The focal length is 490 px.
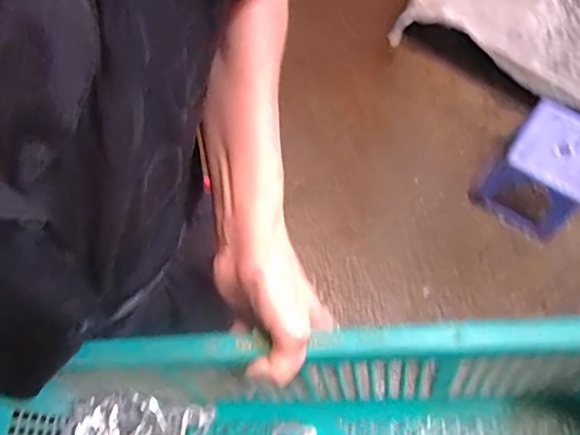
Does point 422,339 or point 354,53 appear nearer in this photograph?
point 422,339

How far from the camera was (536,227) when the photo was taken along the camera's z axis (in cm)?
142.6

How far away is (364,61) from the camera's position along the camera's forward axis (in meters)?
1.66

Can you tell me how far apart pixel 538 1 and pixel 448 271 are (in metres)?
0.81

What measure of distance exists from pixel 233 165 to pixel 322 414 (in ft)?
0.72

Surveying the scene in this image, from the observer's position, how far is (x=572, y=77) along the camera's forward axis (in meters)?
1.50

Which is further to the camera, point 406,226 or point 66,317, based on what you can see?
point 406,226

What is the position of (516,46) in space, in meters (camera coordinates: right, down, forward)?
(0.639, -0.471, 1.517)

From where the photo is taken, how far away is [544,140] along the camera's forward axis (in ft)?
4.54

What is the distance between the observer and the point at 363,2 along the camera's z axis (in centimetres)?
170.4

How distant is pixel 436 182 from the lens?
1524 millimetres

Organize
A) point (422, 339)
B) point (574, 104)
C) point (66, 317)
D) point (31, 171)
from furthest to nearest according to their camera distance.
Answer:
point (574, 104) → point (422, 339) → point (66, 317) → point (31, 171)

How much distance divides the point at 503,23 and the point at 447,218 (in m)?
0.56

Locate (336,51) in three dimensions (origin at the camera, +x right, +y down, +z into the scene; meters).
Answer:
(0.145, -0.518, 1.683)

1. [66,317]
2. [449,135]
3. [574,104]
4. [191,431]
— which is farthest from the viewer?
[449,135]

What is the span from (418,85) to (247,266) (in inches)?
57.03

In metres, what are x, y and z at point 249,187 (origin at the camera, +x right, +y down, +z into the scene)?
(-0.026, -0.017, 0.316)

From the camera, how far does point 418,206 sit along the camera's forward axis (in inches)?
59.57

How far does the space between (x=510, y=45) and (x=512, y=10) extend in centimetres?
9.7

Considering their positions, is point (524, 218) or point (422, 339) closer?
point (422, 339)

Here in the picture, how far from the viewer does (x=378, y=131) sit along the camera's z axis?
5.261 feet

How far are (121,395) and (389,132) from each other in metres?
1.34

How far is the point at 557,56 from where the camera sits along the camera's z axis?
1507 millimetres
